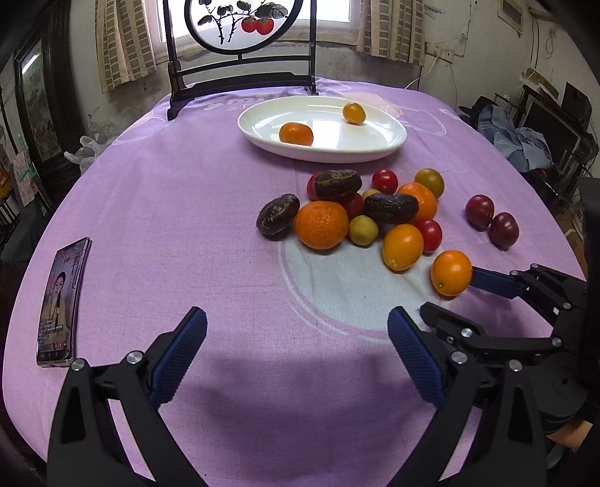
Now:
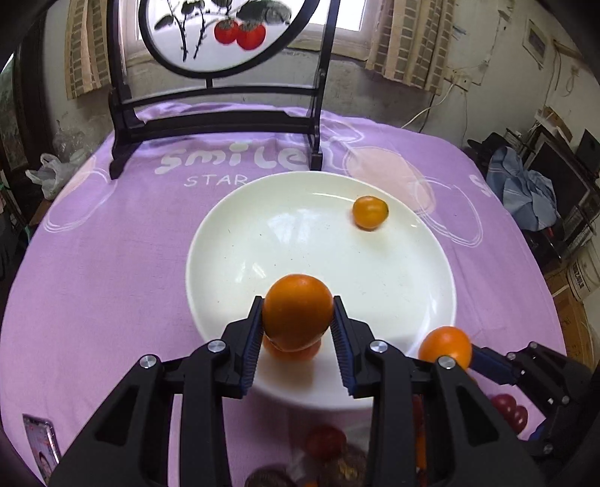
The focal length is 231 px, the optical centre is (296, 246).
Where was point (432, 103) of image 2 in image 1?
[420, 75]
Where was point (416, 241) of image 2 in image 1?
[381, 121]
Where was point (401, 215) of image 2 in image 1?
[370, 111]
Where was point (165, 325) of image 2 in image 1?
[218, 154]
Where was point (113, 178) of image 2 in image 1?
[169, 119]
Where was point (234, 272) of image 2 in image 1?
[264, 132]
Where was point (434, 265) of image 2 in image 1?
[394, 128]
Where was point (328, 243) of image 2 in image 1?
[321, 123]
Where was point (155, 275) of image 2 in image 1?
[212, 140]
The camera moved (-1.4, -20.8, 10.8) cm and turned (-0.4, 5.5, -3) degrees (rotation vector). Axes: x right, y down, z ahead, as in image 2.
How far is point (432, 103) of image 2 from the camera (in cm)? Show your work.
Same point in image 1: (420, 75)
Lens distortion: too large to triangulate
Depth ≈ 79.8 cm
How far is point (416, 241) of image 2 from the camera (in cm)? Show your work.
Same point in image 1: (381, 121)
Lens distortion: too large to triangulate
Depth ≈ 24.4 cm
